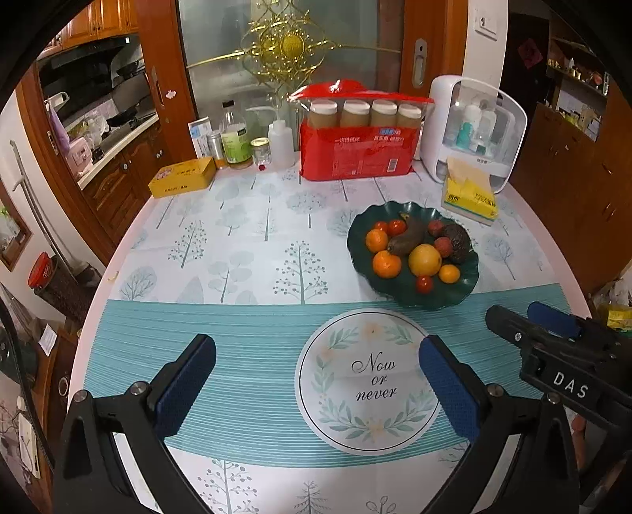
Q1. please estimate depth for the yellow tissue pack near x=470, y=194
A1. About 43.3 centimetres

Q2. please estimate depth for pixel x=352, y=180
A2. About 54.9 centimetres

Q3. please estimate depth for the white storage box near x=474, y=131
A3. About 45.4 centimetres

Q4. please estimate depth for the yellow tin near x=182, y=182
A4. About 53.3 centimetres

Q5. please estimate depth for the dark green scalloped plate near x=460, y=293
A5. About 32.8 centimetres

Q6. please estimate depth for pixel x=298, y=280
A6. About 37.7 centimetres

